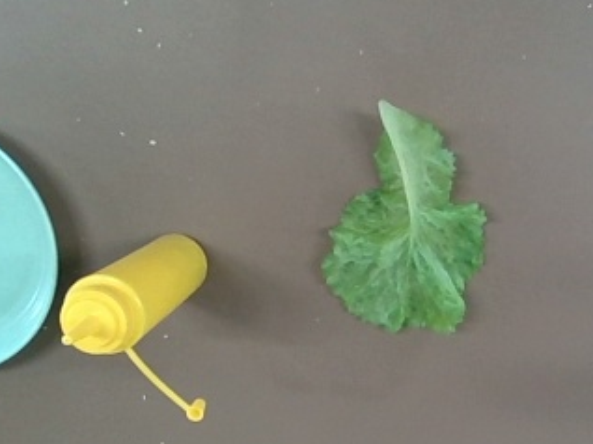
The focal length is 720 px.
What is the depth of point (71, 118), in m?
0.518
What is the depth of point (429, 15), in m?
0.497
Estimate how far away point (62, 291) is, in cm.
55.4
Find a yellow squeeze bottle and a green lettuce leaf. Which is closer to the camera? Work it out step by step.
Yellow squeeze bottle: pixel (112, 305), depth ≈ 40.1 cm
Green lettuce leaf: pixel (407, 247), depth ≈ 52.0 cm
Depths: 40.1 < 52.0
Answer: yellow squeeze bottle
